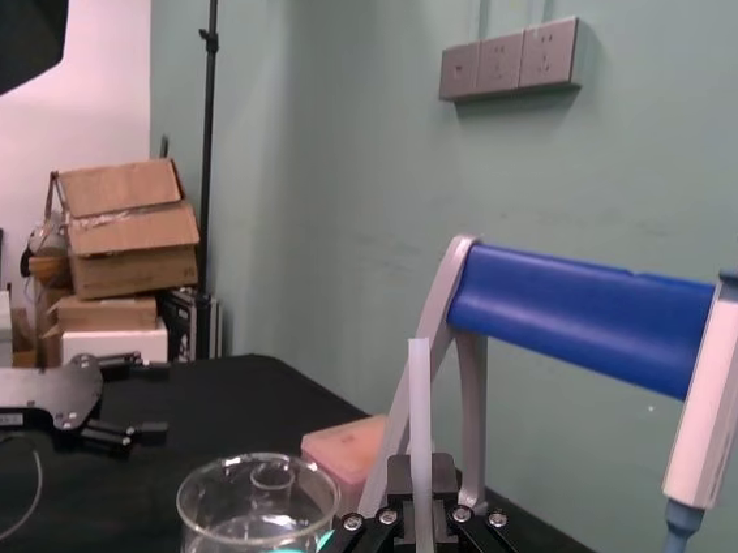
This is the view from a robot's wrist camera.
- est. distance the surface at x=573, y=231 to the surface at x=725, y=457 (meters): 0.55
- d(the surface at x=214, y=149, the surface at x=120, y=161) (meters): 0.86
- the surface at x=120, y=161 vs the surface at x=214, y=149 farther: surface at x=120, y=161
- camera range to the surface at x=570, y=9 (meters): 0.75
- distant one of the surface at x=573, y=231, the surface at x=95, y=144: surface at x=95, y=144
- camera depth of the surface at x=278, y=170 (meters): 1.50
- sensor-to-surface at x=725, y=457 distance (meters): 0.24
